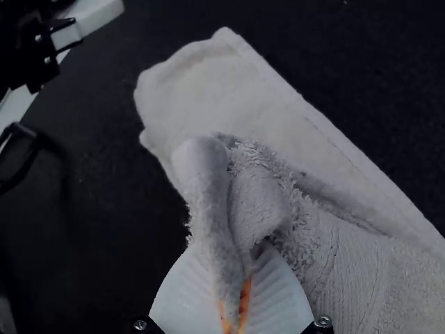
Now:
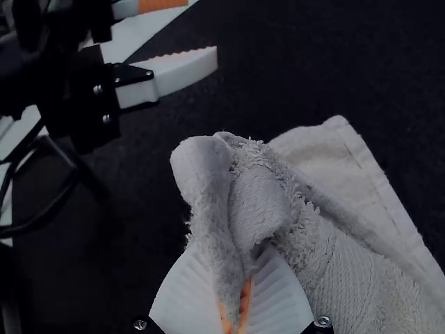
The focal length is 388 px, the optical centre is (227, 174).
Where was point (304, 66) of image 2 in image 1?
[207, 9]
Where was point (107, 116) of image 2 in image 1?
[48, 58]
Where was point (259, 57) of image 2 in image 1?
[173, 13]
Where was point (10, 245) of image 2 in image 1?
out of view
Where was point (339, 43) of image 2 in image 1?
out of view
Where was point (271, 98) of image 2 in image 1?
[183, 38]
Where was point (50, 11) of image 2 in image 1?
out of view
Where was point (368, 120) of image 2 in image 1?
[256, 31]
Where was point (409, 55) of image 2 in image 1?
out of view
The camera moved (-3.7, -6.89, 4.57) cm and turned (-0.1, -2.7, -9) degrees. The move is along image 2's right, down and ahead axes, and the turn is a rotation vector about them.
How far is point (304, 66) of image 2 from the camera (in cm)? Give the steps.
Match in image 1: (207, 9)
Lens distortion: too large to triangulate
Depth by eye ≈ 27.2 cm
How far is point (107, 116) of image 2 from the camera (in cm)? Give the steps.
Match in image 1: (48, 58)
Lens distortion: too large to triangulate
Depth by eye ≈ 19.1 cm
